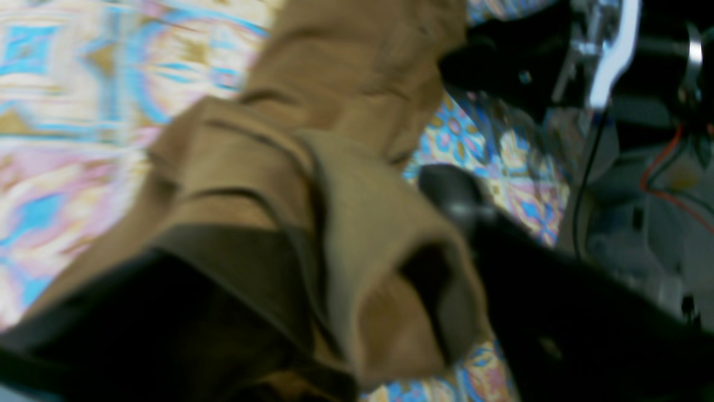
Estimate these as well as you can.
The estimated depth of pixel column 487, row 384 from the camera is 227 millimetres.
